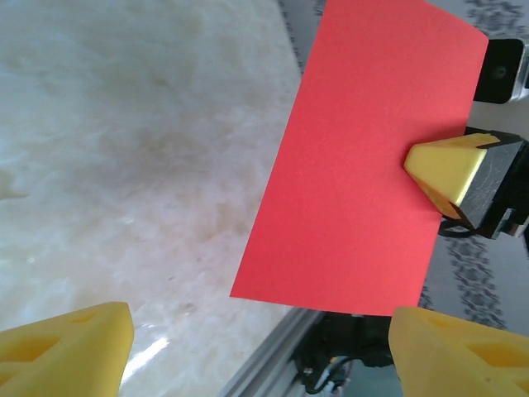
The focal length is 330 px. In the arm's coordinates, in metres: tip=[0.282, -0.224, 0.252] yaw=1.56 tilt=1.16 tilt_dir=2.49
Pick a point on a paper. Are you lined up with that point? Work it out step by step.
Paper: at (342, 237)
Going straight down, the gripper lands: left of the image
Error right in the image ≈ 0.090 m
Error up in the image ≈ 0.046 m
Image right, in the arm's axes = (cos(yaw), sin(yaw)) = (cos(1.56), sin(1.56)) = (0.011, 1.000)
Image up, in the arm's axes = (-sin(yaw), cos(yaw)) = (-1.000, 0.011)
Move = error right × image right + error up × image up = 0.090 × (0.011, 1.000) + 0.046 × (-1.000, 0.011) = (-0.045, 0.091) m
Goal = tip + move = (0.282, -0.224) + (-0.045, 0.091) = (0.237, -0.133) m
Distance to move = √((-0.045)² + 0.091²) = 0.102 m
Lined up (within 0.02 m)? 0.102 ≥ 0.02, so no
